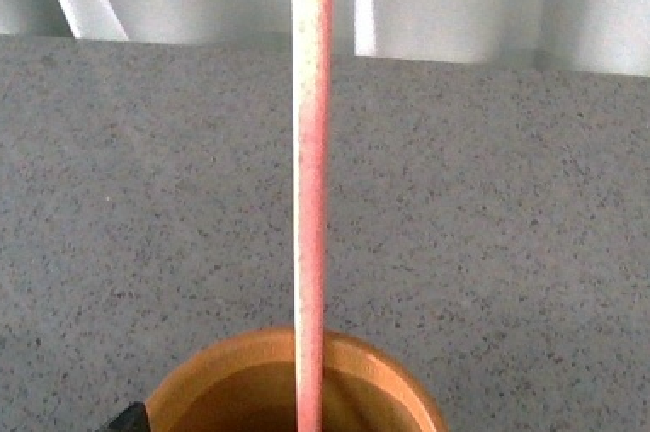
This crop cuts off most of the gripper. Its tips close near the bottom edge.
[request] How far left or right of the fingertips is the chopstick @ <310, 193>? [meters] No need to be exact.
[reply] Something like 0.02m left.
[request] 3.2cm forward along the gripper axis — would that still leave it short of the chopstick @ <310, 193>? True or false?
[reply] true
